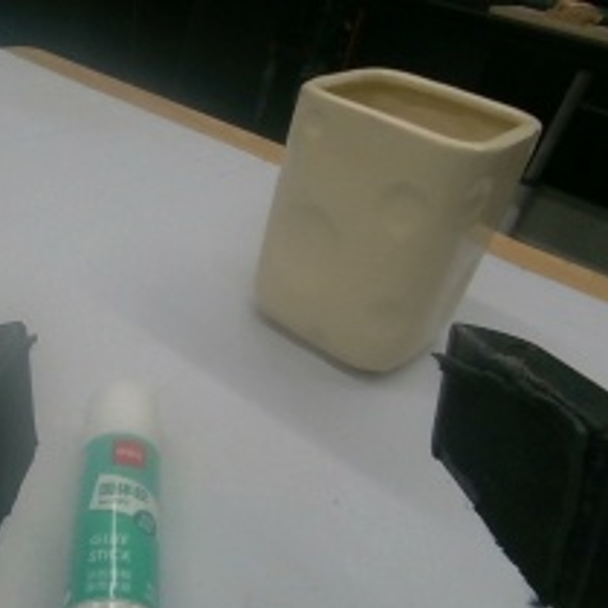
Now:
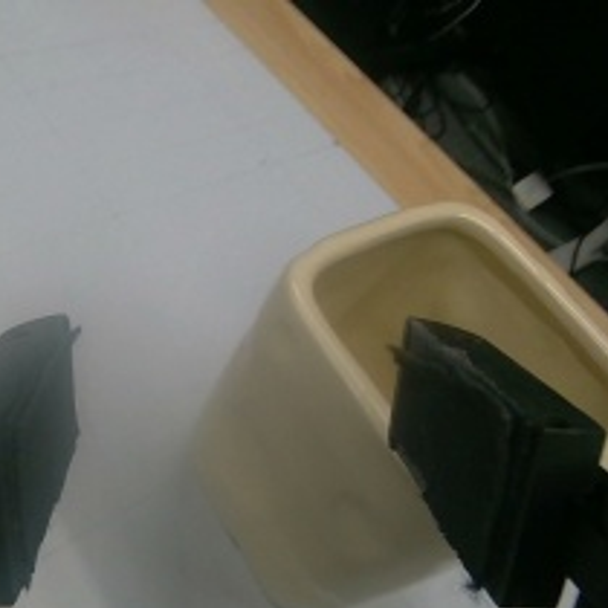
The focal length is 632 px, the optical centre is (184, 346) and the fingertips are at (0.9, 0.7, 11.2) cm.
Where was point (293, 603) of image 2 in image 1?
[381, 363]
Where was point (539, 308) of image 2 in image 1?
[459, 109]
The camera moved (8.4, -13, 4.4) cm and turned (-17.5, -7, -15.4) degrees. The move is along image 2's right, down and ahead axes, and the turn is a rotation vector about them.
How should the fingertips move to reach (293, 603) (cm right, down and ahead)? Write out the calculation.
Match in image 1: (381, 363)
Lens distortion: small
With the camera's turn undone = (381, 363) rotated by (17.5, 7, 15.4) degrees = (490, 232)
Shift in y = 232 - 603 = -371 px
Pixels from centre = 232 - 346 = -114 px
Depth = (focal length * move down - pixels from centre * move ahead) / shift = (632 * (-13) - (-114) * 4.4) / (-371) = (-8216 - (-501.6)) / (-371) = -7714.4 / (-371) = 20.8 cm
Right of the camera = (x - centre x) * depth / focal length = (293 - 184) * 20.8 / 632 = 3.6 cm
Down from the camera = (y - centre y) * depth / focal length = (603 - 346) * 20.8 / 632 = 8.5 cm
From the fingertips = (right, down, depth) - fingertips = (3.6, 8.5, 20.8) - (0.9, 0.7, 11.2) = (2.7, 7.8, 9.6) cm
Between the fingers? no
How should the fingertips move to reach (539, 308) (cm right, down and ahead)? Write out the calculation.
Match in image 1: (459, 109)
Lens distortion: small
With the camera's turn undone = (459, 109) rotated by (17.5, 7, 15.4) degrees = (713, -54)
Shift in y = -54 - 308 = -362 px
Pixels from centre = -54 - 346 = -400 px
Depth = (focal length * move down - pixels from centre * move ahead) / shift = (632 * (-13) - (-400) * 4.4) / (-362) = (-8216 - (-1760)) / (-362) = -6456 / (-362) = 17.8 cm
Right of the camera = (x - centre x) * depth / focal length = (539 - 184) * 17.8 / 632 = 10.0 cm
Down from the camera = (y - centre y) * depth / focal length = (308 - 346) * 17.8 / 632 = -1.1 cm
From the fingertips = (right, down, depth) - fingertips = (10.0, -1.1, 17.8) - (0.9, 0.7, 11.2) = (9.1, -1.8, 6.6) cm
Between the fingers? no
